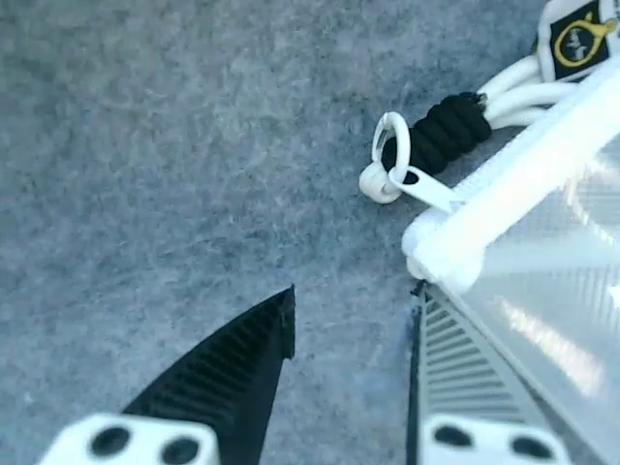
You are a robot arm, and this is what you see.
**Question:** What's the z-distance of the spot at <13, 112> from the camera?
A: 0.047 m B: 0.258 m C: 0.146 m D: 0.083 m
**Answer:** C

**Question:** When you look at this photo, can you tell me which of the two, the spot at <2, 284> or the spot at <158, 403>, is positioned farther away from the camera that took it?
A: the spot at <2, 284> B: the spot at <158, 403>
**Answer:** A

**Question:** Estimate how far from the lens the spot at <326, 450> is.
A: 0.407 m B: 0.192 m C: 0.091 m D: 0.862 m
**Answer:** B

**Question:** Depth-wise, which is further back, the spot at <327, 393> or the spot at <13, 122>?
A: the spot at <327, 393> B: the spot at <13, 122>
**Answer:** A

